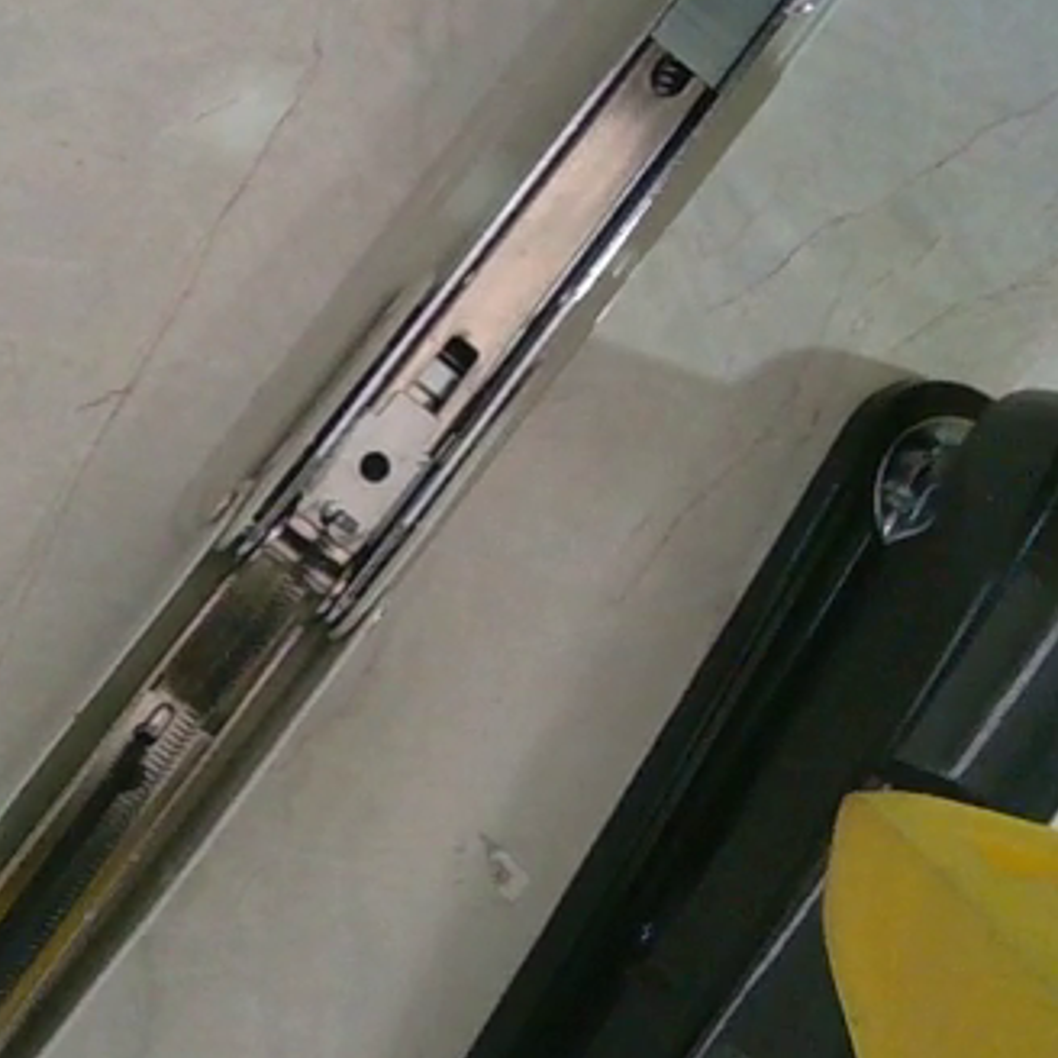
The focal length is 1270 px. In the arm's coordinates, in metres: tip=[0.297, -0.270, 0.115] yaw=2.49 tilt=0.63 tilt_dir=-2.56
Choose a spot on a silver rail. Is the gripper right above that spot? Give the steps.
Silver rail: at (504, 266)
Where the gripper would land: (266, 735)
Error right in the image: about 0.032 m
Error up in the image: about 0.061 m
Image right, in the arm's axes = (cos(yaw), sin(yaw)) = (cos(2.49), sin(2.49)) = (-0.795, 0.606)
Image up, in the arm's axes = (-sin(yaw), cos(yaw)) = (-0.606, -0.795)
Move = error right * image right + error up * image up = 0.032 * (-0.795, 0.606) + 0.061 * (-0.606, -0.795) = (-0.062, -0.029) m
Target = tip + move = (0.297, -0.270) + (-0.062, -0.029) = (0.235, -0.299) m
Length of the move = sqrt((-0.062)^2 + (-0.029)^2) = 0.068 m
Lined up (within 0.02 m)? 0.068 >= 0.02, so no
